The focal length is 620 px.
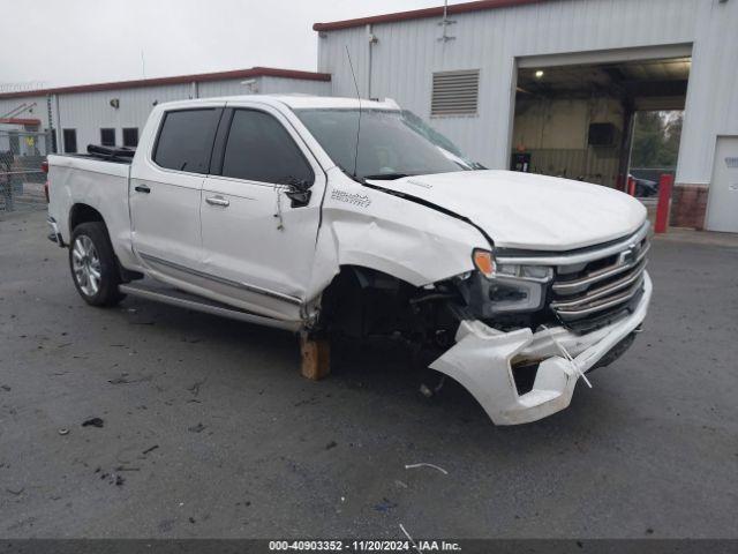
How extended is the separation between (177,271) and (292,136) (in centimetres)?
162

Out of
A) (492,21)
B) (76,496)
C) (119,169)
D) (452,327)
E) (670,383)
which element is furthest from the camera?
(492,21)

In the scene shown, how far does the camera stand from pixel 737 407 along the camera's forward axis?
411 cm

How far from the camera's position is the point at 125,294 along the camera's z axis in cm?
642

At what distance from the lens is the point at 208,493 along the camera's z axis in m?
3.04

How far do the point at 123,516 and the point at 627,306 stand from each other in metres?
3.02

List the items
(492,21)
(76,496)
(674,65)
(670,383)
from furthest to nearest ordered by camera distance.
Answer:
(674,65) → (492,21) → (670,383) → (76,496)

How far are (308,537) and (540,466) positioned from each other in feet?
4.43

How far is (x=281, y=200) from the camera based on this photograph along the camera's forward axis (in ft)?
13.7

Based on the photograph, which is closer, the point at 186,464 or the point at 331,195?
the point at 186,464

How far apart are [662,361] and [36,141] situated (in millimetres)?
25367

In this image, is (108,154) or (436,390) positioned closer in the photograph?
(436,390)

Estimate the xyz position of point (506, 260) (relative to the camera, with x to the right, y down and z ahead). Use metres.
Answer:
(0.69, -0.08, 3.12)

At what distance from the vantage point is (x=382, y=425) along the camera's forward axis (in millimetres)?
3812

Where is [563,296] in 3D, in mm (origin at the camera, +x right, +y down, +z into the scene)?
(1035, 101, 3305)

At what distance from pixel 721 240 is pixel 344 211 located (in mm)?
11407

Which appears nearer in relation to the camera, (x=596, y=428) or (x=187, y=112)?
(x=596, y=428)

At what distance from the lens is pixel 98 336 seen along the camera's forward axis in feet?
18.0

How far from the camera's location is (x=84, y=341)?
17.6 feet

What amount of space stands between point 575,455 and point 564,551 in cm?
89

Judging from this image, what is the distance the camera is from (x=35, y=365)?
187 inches

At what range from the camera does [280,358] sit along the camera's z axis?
4.98m

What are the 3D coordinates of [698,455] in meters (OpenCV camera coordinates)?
(1.85, 1.00, 3.48)
